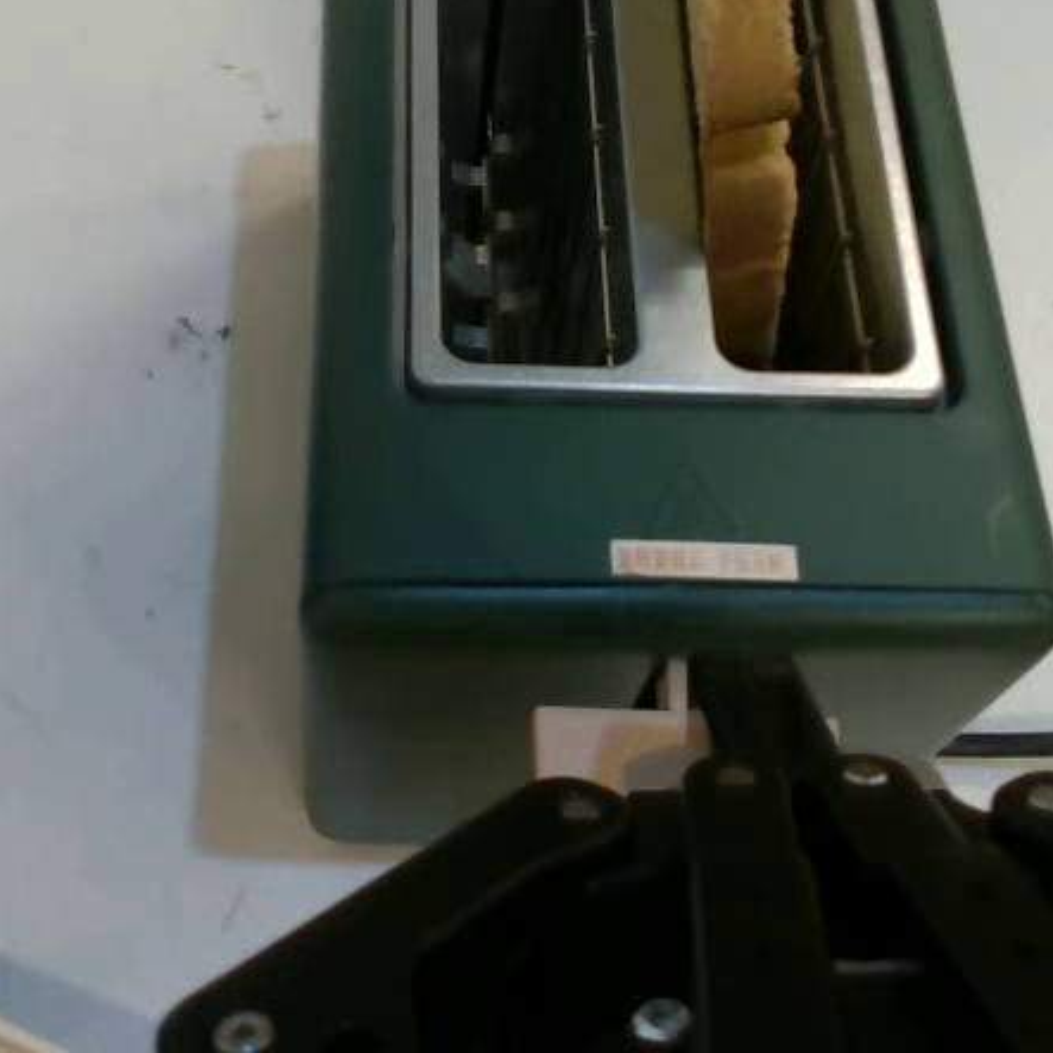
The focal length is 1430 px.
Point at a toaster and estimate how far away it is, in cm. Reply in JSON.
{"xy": [564, 500], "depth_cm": 23.4}
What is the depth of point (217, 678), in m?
0.38
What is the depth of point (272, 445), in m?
0.41
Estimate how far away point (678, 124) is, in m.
0.27
